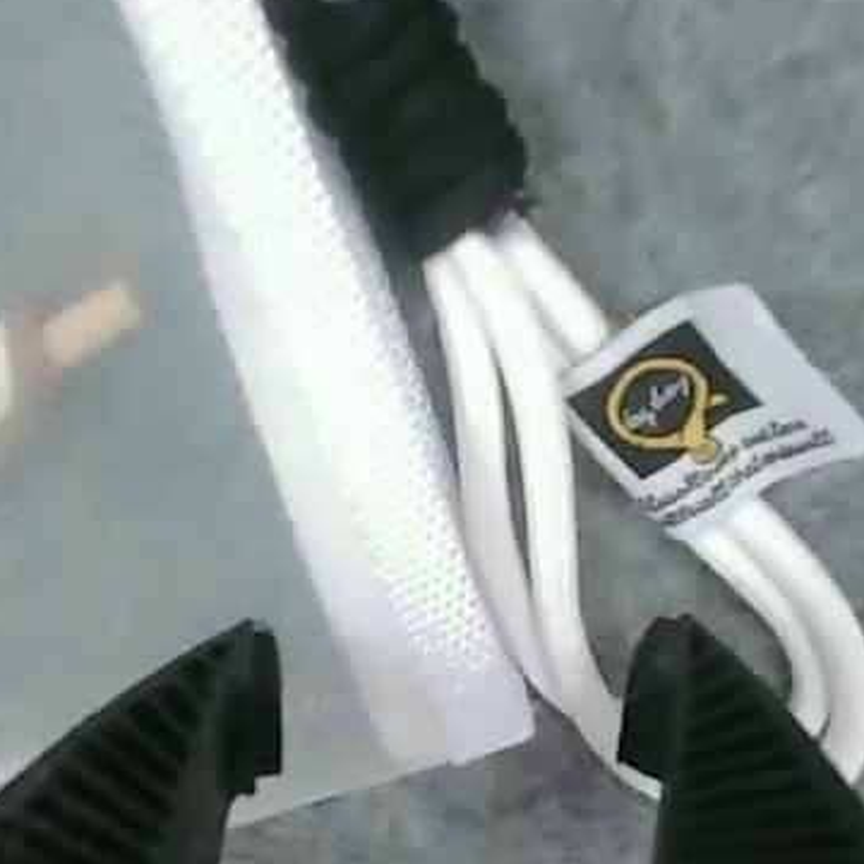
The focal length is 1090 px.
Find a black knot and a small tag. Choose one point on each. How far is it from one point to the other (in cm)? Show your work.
Black knot: at (397, 66), depth ≈ 11.6 cm
Small tag: at (709, 414), depth ≈ 13.2 cm
Gap in the image plane ≈ 5.2 cm
Depth gap = 13.2 − 11.6 = 1.6 cm
Total distance = √(gap in the image plane² + depth gap²) = √(5.2² + 1.6²) = 5.4 cm
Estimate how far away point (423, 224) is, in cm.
12.3
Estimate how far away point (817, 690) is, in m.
0.15
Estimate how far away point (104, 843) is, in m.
0.10
